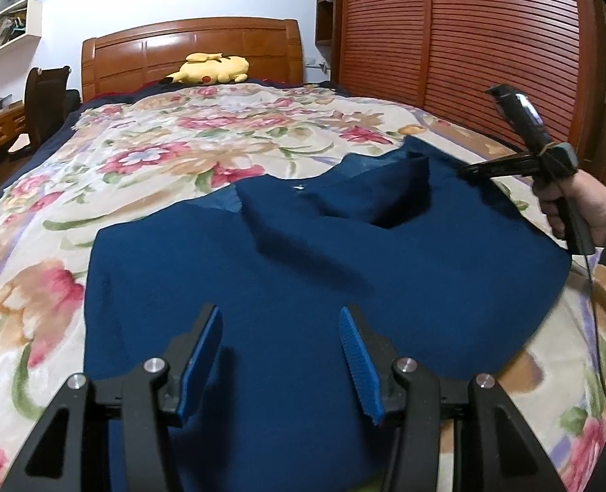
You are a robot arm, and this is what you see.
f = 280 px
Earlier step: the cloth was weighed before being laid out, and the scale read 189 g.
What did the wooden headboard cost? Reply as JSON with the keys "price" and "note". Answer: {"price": null, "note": "The photo does not show what the headboard cost, so I can't tell."}
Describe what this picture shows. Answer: A dark blue piece of cloth lies on a bed with a floral cover while a hand at the right holds a black gripper device against it, with another gripper's jaws in the foreground.
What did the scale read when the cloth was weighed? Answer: It read 189 g.
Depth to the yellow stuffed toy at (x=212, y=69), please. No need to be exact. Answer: 1.26 m.
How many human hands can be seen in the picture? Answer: One human hand can be seen.
